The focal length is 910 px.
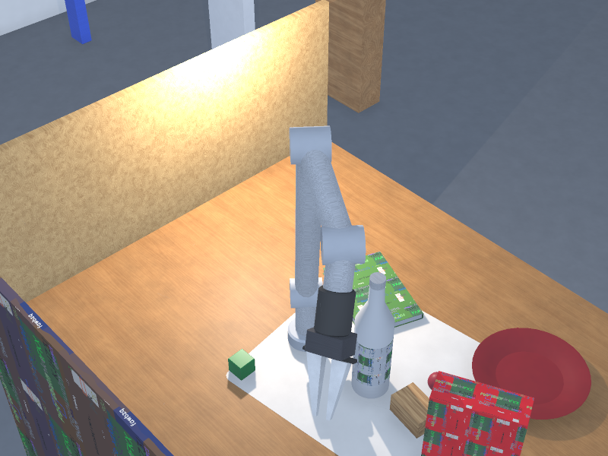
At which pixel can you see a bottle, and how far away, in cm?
(373, 342), 170.7 cm

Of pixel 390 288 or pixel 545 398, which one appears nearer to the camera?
pixel 545 398

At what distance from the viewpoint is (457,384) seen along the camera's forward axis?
5.113 ft

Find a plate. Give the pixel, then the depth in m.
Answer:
(534,369), 1.868 m

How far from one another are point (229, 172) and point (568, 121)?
6.954ft

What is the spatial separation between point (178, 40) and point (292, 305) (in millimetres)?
2874

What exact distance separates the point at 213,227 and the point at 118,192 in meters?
0.265

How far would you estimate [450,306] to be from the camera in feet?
6.586

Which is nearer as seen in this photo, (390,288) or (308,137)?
(308,137)

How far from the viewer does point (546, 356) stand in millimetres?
1894

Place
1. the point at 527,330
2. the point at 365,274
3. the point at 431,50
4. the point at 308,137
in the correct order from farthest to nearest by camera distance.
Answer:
the point at 431,50, the point at 365,274, the point at 527,330, the point at 308,137

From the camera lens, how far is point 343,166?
2.383 m

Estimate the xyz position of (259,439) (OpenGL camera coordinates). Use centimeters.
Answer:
(-8.5, -40.6, -174.7)

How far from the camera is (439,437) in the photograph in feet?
5.241

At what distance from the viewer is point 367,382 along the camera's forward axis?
1.787 metres

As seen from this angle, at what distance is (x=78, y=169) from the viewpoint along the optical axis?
6.344ft

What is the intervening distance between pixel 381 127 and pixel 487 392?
244.4 centimetres

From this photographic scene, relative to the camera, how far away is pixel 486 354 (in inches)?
74.23

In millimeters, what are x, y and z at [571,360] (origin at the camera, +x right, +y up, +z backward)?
(549, -272, -1873)
